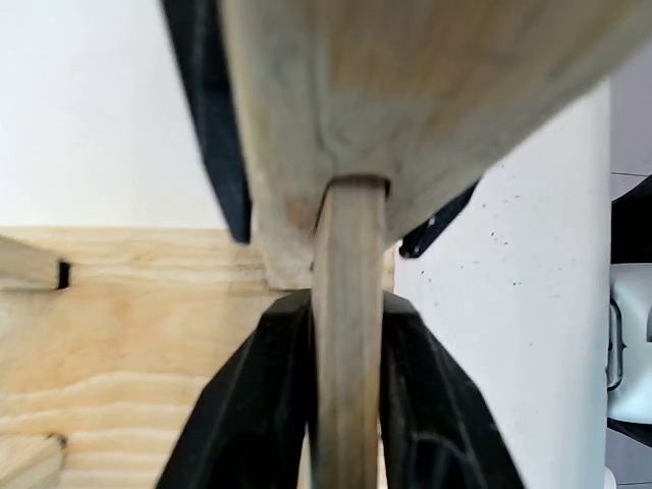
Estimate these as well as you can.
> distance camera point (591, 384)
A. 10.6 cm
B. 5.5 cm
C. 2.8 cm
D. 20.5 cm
D
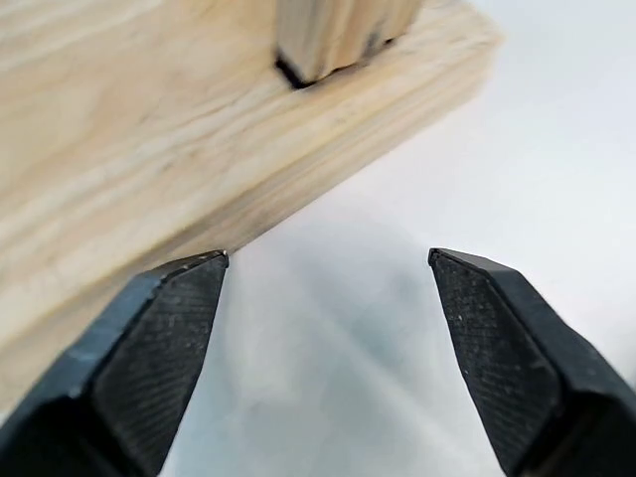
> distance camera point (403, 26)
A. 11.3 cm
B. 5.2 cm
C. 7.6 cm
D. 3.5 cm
A
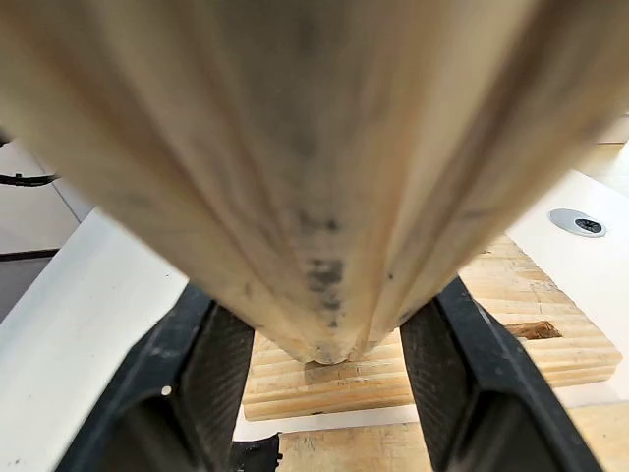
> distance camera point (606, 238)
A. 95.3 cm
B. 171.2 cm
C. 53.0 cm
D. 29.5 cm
D
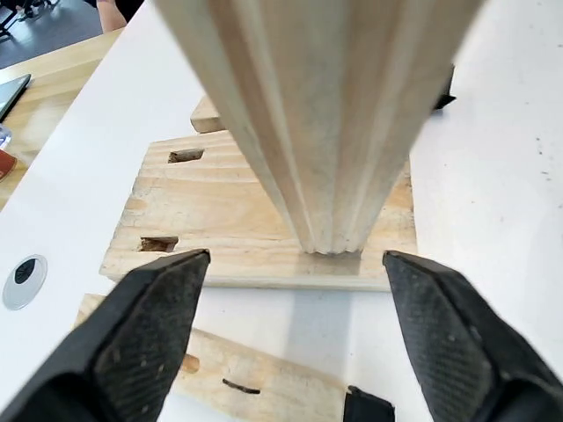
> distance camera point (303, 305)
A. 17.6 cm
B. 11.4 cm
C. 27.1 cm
A
